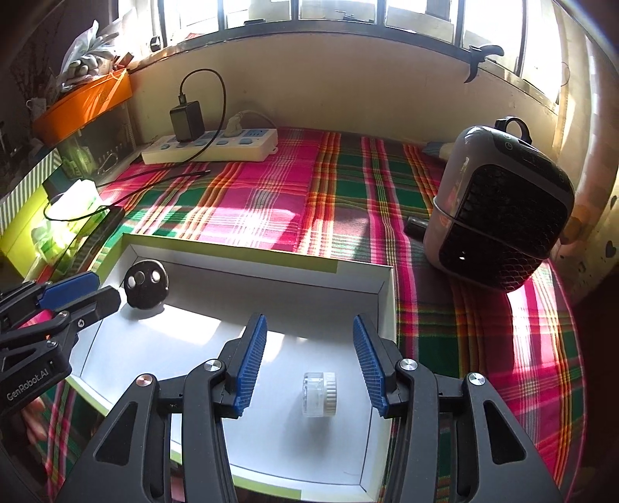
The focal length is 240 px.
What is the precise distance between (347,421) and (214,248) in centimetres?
15.2

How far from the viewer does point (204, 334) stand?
6.22 inches

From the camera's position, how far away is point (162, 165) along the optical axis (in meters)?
0.339

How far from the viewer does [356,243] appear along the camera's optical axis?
8.54 inches

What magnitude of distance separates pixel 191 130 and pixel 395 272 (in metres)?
0.369

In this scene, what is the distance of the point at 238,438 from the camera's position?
0.372 ft

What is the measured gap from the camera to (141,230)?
0.755 feet

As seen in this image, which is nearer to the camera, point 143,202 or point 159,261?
point 159,261

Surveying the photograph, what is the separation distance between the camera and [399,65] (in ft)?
0.894

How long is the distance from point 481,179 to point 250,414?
0.212 m

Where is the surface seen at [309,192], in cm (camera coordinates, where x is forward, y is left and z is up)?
(26.8, -0.2, 7.8)

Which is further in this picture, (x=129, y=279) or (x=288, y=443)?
(x=129, y=279)

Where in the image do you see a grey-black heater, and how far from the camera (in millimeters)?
[499,209], 122 millimeters

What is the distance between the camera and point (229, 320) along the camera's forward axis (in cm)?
16.6

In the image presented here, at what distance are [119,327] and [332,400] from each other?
184mm

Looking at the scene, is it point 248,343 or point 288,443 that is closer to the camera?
point 248,343

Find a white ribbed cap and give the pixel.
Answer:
(330, 394)

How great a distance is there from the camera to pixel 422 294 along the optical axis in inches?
7.15

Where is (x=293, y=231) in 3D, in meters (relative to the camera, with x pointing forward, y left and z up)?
(0.225, 0.013, 0.026)
